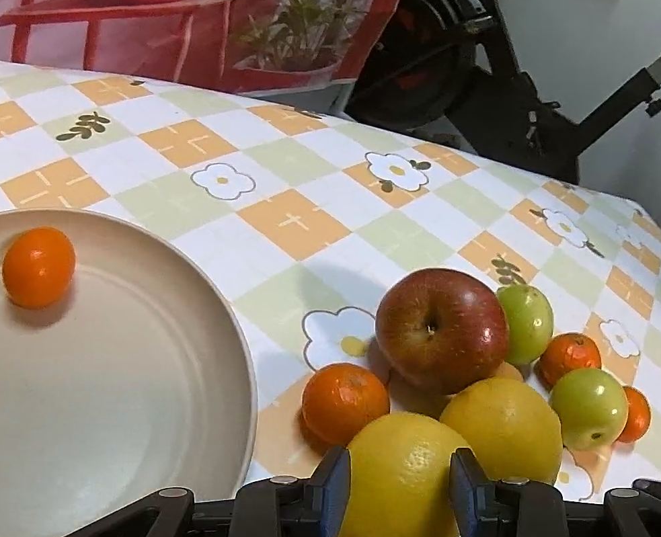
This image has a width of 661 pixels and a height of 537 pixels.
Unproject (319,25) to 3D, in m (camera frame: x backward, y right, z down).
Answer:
(-1.081, -0.042, -0.569)

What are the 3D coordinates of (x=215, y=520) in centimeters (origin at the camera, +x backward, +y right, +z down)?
(-9.3, -2.5, 5.1)

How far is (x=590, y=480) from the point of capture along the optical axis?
24.3 centimetres

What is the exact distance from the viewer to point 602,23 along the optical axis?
118.7 centimetres

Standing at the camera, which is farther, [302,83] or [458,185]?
[302,83]

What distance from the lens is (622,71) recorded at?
1201 mm

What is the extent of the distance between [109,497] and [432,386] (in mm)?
149

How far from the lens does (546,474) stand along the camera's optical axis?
0.624 feet

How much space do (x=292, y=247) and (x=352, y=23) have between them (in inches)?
40.79

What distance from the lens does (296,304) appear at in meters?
0.274

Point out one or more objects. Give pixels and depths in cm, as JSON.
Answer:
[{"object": "yellow lemon", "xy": [402, 495], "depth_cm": 14.7}, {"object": "exercise bike", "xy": [515, 74], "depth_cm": 108.7}, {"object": "beige plate", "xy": [140, 396], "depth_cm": 20.0}, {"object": "checked flower tablecloth", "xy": [286, 180], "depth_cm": 35.9}]

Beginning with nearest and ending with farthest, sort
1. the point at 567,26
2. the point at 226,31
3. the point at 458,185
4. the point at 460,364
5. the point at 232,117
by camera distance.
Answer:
the point at 460,364
the point at 232,117
the point at 458,185
the point at 226,31
the point at 567,26

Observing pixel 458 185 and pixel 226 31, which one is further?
pixel 226 31

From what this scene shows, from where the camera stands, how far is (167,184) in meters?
0.315

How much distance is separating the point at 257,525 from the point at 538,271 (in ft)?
1.164

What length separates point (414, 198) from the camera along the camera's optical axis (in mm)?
398

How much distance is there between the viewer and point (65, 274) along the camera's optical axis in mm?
212

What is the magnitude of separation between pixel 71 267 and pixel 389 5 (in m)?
1.215
